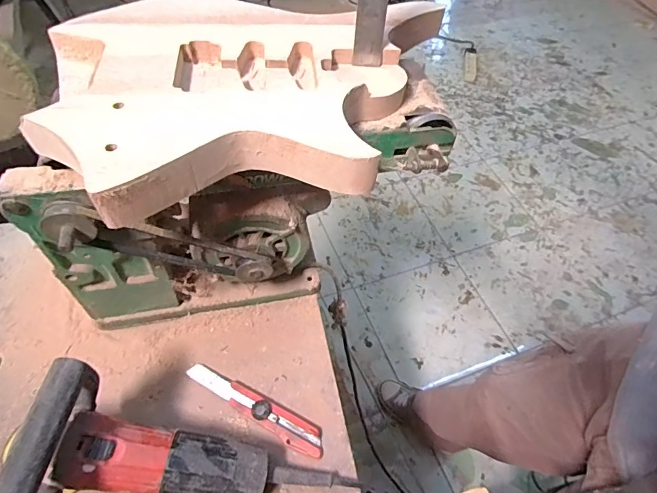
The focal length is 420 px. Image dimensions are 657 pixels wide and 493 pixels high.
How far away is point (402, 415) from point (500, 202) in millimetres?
959

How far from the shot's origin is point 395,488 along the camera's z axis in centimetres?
108.9

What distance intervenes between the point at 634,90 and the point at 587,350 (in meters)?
2.258

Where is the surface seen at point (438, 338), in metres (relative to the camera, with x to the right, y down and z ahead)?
(0.346, 0.291, 1.338)

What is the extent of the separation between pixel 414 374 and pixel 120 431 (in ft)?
3.266

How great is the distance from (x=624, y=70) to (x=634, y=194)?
0.977 meters

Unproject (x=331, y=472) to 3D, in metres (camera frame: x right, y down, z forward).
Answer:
(0.004, 0.257, 0.482)

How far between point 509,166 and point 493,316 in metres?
0.749

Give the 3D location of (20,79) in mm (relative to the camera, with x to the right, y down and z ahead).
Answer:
(-590, -320, 811)

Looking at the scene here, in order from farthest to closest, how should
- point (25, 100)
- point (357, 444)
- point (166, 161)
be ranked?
point (357, 444) → point (25, 100) → point (166, 161)

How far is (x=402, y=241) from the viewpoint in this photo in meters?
1.553

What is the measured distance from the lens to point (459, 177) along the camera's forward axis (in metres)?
1.760

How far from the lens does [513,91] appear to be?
210.9 cm

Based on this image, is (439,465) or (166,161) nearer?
(166,161)

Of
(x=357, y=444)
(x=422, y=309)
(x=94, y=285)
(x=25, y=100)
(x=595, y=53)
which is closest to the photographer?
(x=94, y=285)

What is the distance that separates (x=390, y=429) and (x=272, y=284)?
77.5 centimetres

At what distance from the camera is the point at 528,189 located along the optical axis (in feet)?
5.722

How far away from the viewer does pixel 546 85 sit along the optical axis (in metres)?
2.170

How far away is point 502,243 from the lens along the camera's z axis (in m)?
1.574

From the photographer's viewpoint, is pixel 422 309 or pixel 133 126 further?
pixel 422 309

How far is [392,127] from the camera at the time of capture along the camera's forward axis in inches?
16.92

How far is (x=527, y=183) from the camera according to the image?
5.787 feet

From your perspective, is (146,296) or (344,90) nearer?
(344,90)
